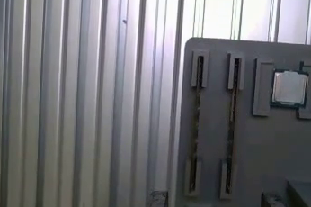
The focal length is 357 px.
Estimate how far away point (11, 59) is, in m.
0.373
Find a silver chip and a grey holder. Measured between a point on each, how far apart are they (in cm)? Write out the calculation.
Silver chip: pixel (290, 89), depth ≈ 35.5 cm
Grey holder: pixel (261, 160), depth ≈ 37.2 cm
Gap across the image ≈ 7.8 cm
Depth gap = 37.2 − 35.5 = 1.7 cm
Distance = √(gap across the image² + depth gap²) = √(7.8² + 1.7²) = 8.0 cm
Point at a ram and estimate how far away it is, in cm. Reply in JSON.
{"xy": [230, 123], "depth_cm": 36.7}
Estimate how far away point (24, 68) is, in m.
0.374
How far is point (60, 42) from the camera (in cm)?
37.1
